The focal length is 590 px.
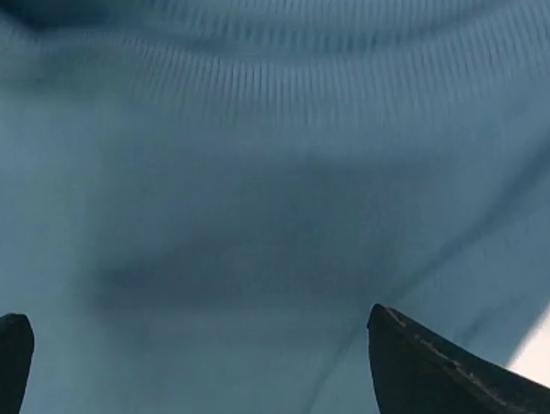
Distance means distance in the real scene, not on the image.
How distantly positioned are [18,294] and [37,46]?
74 mm

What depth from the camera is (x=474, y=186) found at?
0.538ft

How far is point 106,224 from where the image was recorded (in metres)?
0.167

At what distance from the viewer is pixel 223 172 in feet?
0.531

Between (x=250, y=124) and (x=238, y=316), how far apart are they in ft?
0.188

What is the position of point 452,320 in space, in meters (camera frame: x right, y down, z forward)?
(0.051, 0.033, 0.173)

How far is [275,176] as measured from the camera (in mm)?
163

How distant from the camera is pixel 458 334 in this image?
0.174 metres

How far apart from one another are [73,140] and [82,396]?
3.26 inches

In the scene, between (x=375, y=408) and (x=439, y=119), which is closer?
(x=439, y=119)

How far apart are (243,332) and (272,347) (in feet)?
0.034

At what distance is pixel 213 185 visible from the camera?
0.534ft

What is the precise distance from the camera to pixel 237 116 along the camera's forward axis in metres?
0.160

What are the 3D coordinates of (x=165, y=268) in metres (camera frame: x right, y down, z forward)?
(-0.032, 0.018, 0.170)

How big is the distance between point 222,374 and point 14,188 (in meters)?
0.084

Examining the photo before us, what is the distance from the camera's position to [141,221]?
0.545 feet

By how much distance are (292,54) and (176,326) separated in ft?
0.282

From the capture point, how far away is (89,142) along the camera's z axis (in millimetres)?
161

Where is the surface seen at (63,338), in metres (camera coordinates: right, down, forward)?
(-0.067, 0.041, 0.177)
